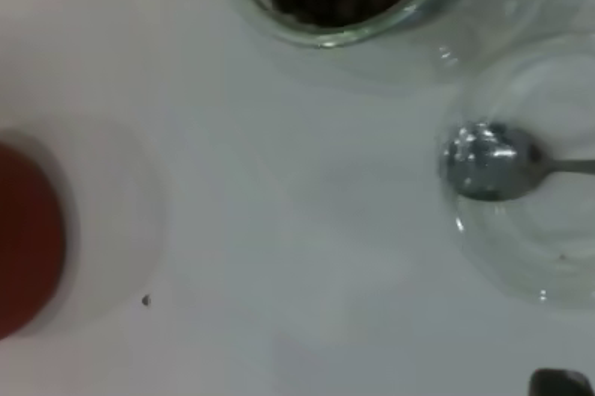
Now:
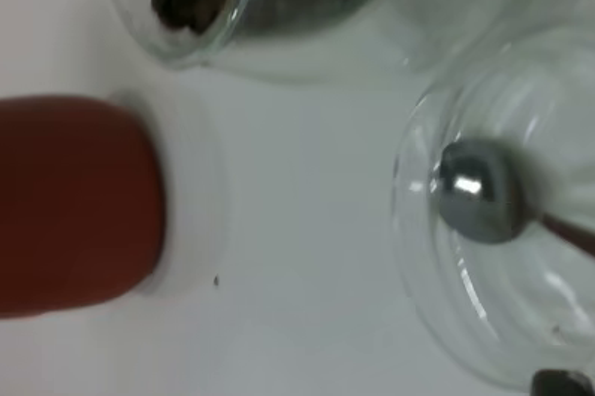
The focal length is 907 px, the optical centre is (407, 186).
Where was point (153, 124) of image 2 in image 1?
[50, 158]
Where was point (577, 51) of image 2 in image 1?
[576, 50]
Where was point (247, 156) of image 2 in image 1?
[198, 171]
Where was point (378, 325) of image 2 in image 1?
[374, 293]
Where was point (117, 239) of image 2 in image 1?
[31, 268]
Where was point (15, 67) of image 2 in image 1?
out of view
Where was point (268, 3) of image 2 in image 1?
out of view
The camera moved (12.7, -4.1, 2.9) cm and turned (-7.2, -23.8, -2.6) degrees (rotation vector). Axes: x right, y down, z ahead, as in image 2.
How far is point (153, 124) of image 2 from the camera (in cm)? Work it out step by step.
Match in image 1: (50, 158)
Lens distortion: small
Without the rotation = (50, 158) rotated by (7.2, 23.8, 2.6) degrees = (446, 40)
Shift in x = 446 - 153 = 293 px
Pixels from centre = 446 - 407 = 39 px
Depth = (focal length · move right - pixels from centre · move ahead) / shift = (907 · 12.7 - 39 · 2.9) / 293 = (11518.9 - 113.1) / 293 = 11405.8 / 293 = 38.9 cm
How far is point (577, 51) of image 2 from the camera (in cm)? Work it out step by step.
Match in image 1: (576, 50)
Lens distortion: small
Without the rotation = (576, 50) rotated by (7.2, 23.8, 2.6) degrees = (1052, -91)
Shift in x = 1052 - 577 = 475 px
Pixels from centre = 1052 - 407 = 645 px
Depth = (focal length · move right - pixels from centre · move ahead) / shift = (907 · 12.7 - 645 · 2.9) / 475 = (11518.9 - 1870.5) / 475 = 9648.4 / 475 = 20.3 cm
